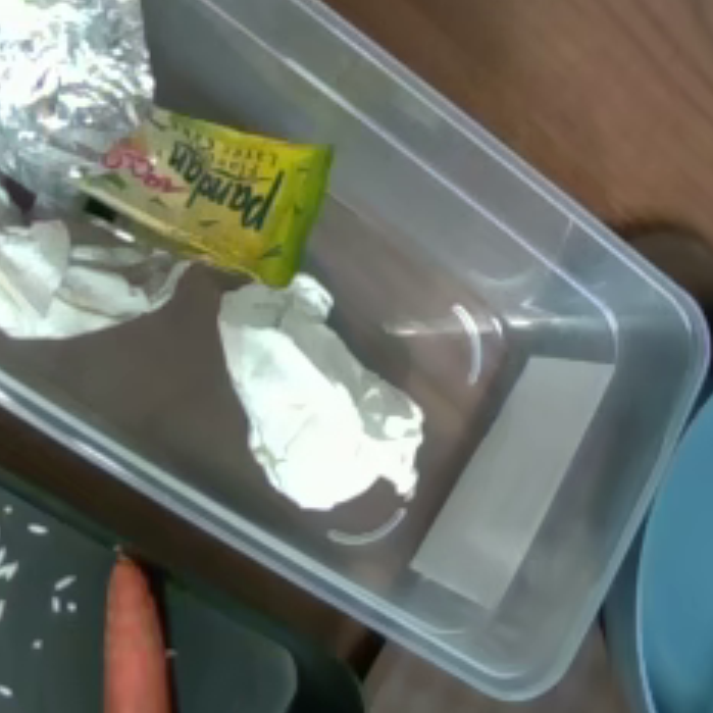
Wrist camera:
the yellow-green wrapper at pixel column 221, row 188 range from camera: 32.2 centimeters
breadth of the yellow-green wrapper at pixel column 221, row 188: 6.7 centimeters
